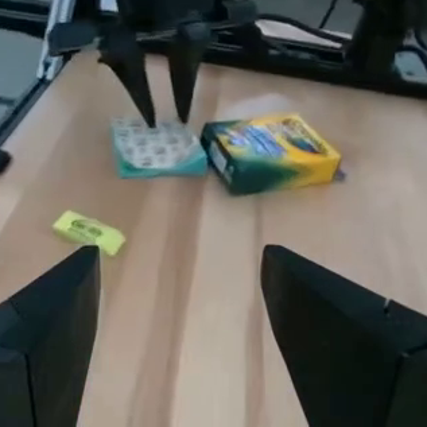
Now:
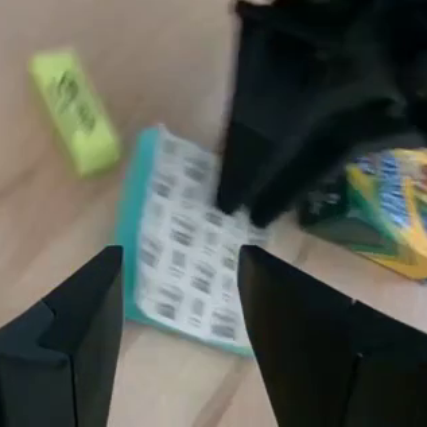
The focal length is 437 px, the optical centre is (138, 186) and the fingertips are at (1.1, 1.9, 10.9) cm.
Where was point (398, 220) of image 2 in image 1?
[277, 154]
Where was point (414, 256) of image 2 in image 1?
[306, 167]
